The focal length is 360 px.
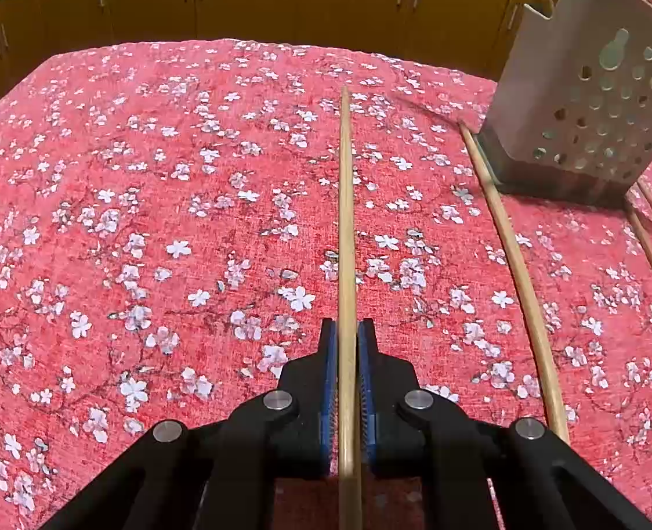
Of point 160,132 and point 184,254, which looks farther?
point 160,132

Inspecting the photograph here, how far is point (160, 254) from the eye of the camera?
0.143m

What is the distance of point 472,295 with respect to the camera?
14.8 cm

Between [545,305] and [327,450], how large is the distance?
133 mm

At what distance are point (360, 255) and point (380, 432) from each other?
9.3 cm

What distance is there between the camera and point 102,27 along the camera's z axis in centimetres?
97.6

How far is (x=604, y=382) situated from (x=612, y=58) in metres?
0.159

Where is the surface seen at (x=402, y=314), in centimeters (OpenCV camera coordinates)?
(3.0, 2.0, 13.9)

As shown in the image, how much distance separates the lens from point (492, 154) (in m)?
0.196

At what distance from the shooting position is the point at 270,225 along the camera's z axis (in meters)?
0.159

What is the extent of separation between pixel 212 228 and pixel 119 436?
97 mm

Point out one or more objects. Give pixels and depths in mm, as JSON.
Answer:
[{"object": "chopstick", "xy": [347, 235], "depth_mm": 153}]

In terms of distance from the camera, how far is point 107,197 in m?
0.159

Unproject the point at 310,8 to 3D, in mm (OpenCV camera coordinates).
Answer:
(-66, -876, 1002)

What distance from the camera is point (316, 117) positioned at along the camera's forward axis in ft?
0.706

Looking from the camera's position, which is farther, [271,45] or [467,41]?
[467,41]

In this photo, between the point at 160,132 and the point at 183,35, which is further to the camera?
the point at 183,35

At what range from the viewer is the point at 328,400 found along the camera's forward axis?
0.263ft
